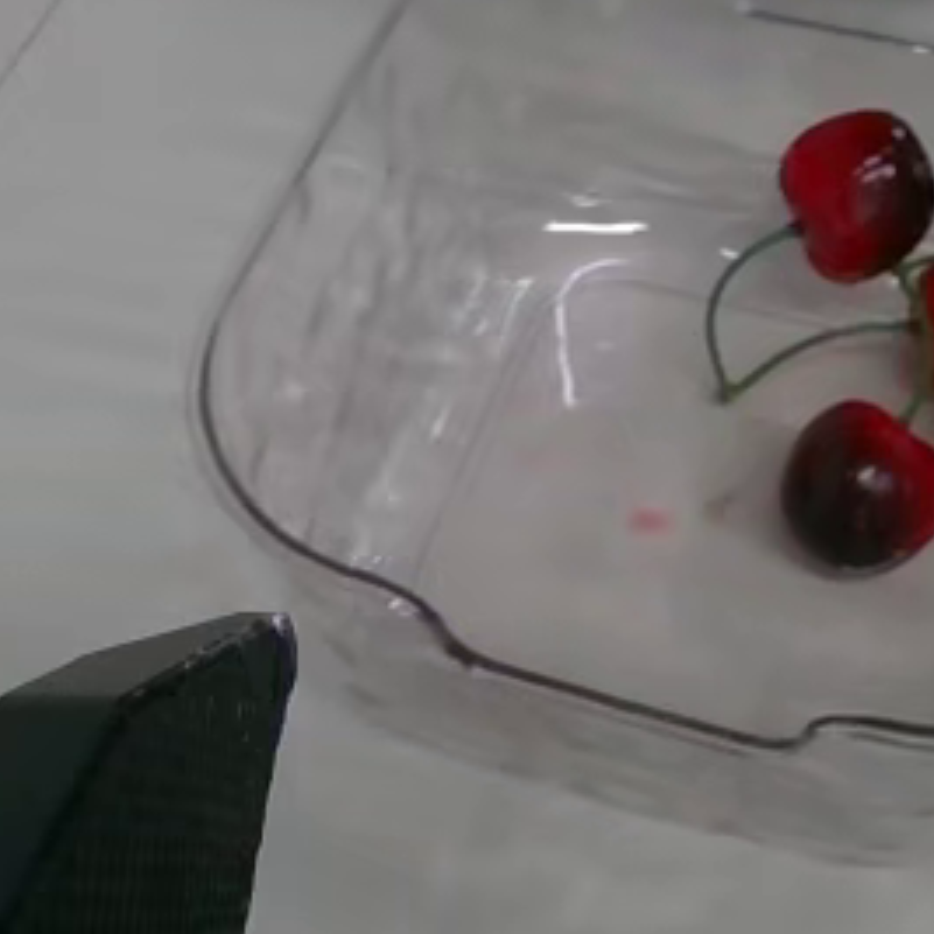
Report the depth value at the green stem seen at (753, 250). In metres, please. -> Relative to the camera, the green stem seen at (753, 250) sits at a depth of 0.305 m.
How wide is the top cherry seen at (855, 173), for grasping purposes? In metres, please. -> The top cherry seen at (855, 173) has a width of 0.027 m.
